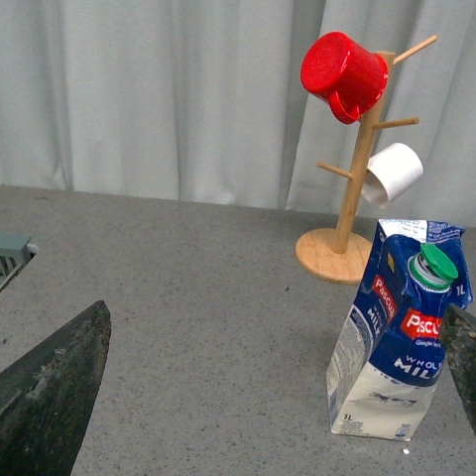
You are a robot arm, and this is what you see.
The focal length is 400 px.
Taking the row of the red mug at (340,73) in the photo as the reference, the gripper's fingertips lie below it.
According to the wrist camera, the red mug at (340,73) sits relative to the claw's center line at 16 mm up.
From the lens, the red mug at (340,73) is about 402 mm away.
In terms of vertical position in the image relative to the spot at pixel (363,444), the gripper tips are further up.
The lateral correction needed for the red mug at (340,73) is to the right.
